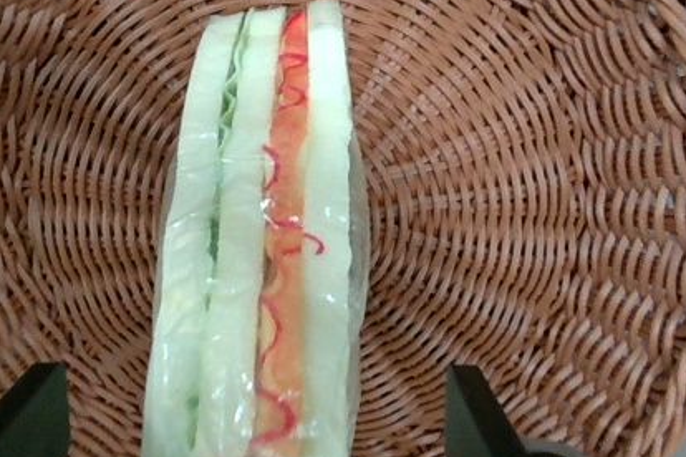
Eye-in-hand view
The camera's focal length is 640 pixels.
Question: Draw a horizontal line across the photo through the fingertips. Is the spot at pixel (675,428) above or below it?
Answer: below

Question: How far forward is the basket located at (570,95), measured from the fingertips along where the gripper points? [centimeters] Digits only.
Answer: 8.8

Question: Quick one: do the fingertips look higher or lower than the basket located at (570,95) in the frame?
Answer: lower

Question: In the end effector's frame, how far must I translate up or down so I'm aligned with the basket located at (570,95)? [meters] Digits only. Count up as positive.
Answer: 0.066

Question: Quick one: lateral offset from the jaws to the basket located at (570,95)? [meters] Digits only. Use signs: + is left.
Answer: -0.110

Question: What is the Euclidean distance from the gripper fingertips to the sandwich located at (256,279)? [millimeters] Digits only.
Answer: 26

